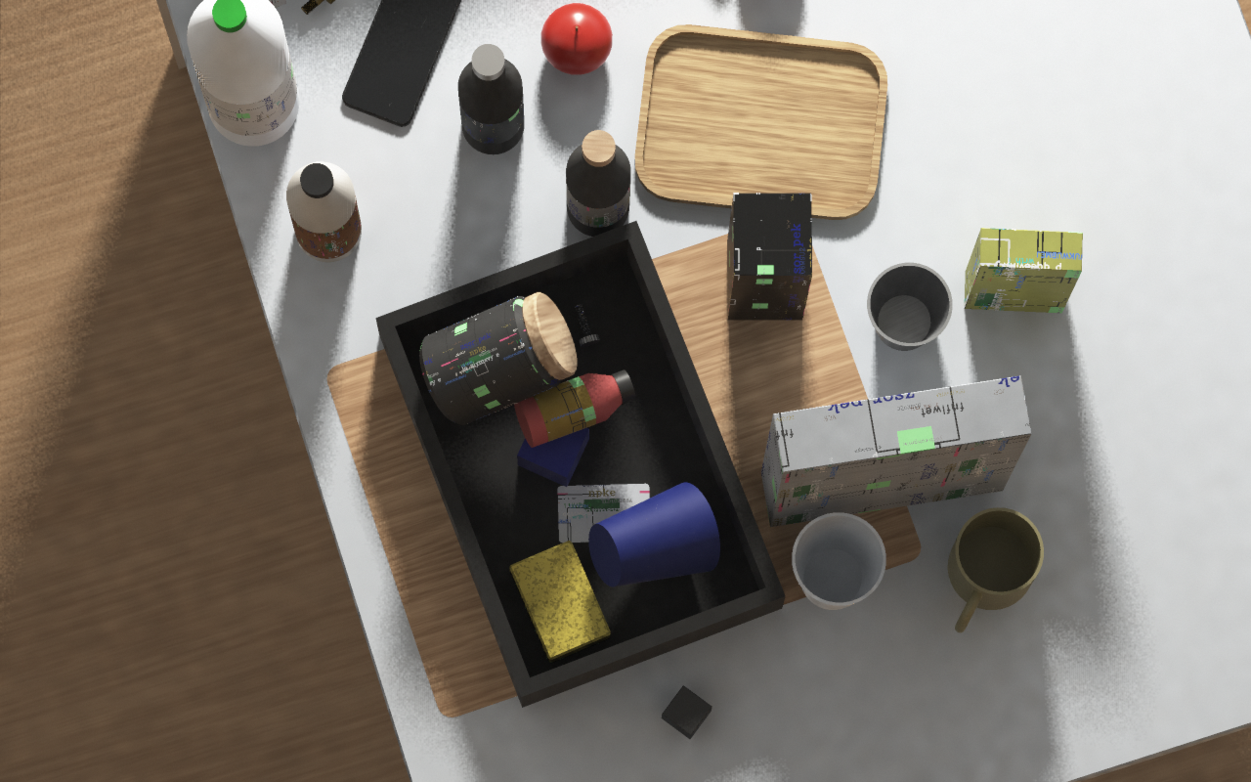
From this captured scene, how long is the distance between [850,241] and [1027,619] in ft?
1.300

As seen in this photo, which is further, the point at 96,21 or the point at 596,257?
the point at 96,21

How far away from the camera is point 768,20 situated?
444.6 centimetres

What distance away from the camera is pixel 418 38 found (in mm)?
4431

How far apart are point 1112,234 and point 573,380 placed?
54.4 centimetres

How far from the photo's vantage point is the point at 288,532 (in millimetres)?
5073

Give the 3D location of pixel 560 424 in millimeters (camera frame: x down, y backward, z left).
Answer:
(31, -4271, 60)

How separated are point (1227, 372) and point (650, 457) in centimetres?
55.2

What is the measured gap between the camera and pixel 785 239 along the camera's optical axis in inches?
165.55

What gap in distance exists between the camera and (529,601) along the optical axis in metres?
4.302

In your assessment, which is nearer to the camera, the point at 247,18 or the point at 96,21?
the point at 247,18

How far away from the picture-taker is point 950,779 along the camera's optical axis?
14.121ft

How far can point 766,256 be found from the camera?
4202 mm

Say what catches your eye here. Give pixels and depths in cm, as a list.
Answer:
- jar [497,358]: 421.7 cm
- cup [909,305]: 438.8 cm

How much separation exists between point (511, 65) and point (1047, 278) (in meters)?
0.531

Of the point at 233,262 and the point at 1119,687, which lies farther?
the point at 233,262

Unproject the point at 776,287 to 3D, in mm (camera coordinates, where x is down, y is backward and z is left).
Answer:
(-95, -4250, -138)

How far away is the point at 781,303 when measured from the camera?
431.6cm
